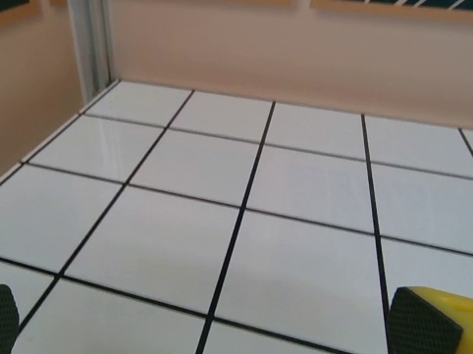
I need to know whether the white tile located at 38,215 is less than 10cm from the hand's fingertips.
No
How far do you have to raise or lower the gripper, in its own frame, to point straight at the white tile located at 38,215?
9.5cm down
